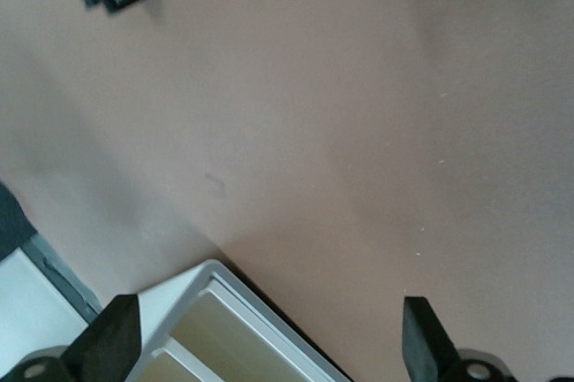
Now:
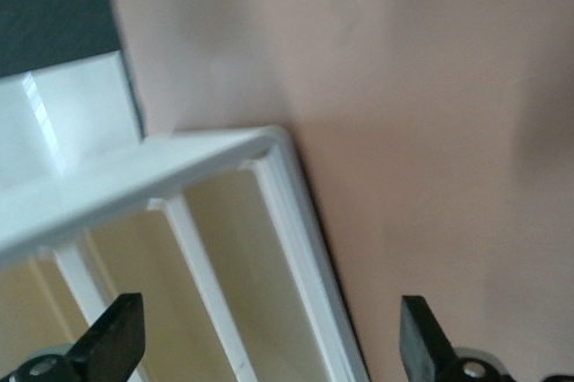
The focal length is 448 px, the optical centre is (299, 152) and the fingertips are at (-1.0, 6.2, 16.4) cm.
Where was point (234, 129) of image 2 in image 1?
[181, 273]
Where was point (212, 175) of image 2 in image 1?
[185, 312]
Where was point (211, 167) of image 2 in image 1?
[182, 306]
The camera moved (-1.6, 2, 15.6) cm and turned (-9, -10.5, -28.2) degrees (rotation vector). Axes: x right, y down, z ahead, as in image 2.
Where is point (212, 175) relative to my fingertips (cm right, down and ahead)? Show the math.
Match in image 1: (185, 312)
Lens distortion: small, but the point shifts too little to triangulate reliably
Depth ≈ 29.6 cm
Right of the camera = (x - centre x) · depth / focal length = (212 - 299) · 29.6 / 448 = -5.7 cm
Down from the camera = (y - centre y) · depth / focal length = (175 - 152) · 29.6 / 448 = 1.5 cm
From the fingertips = (right, down, depth) - fingertips = (-5.7, 1.5, 29.6) - (-1.0, 6.2, 16.4) = (-4.7, -4.7, 13.2) cm
Between the fingers? no
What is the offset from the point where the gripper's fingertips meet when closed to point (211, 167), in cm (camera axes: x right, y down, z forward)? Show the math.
Match in image 1: (182, 306)
Lens distortion: small, but the point shifts too little to triangulate reliably
Depth ≈ 29.1 cm
Right of the camera = (x - centre x) · depth / focal length = (211 - 299) · 29.1 / 448 = -5.7 cm
Down from the camera = (y - centre y) · depth / focal length = (167 - 152) · 29.1 / 448 = 1.0 cm
From the fingertips = (right, down, depth) - fingertips = (-5.7, 1.0, 29.1) - (-1.0, 6.2, 16.4) = (-4.7, -5.2, 12.7) cm
Between the fingers? no
